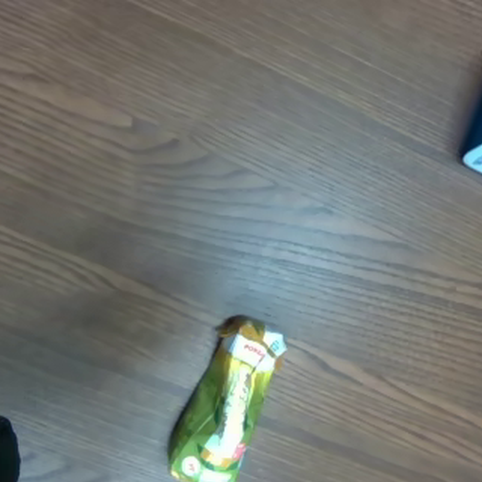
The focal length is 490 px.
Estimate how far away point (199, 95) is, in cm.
41.2
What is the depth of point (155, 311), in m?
0.410
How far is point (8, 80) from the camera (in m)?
0.384
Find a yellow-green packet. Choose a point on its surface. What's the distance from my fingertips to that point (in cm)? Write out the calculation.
Where the fingertips would meet: at (262, 446), depth: about 9.5 cm
Yellow-green packet: at (222, 413), depth: about 37.8 cm
Forward = object depth - fingertip depth = 37.8 - 9.5 = 28.3 cm
Right of the fingertips: about -3.4 cm
Down from the fingertips: about 7.5 cm
Distance = sqrt(forward^2 + right^2 + down^2) = sqrt(28.3^2 + (-3.4)^2 + 7.5^2) = 29.5 cm
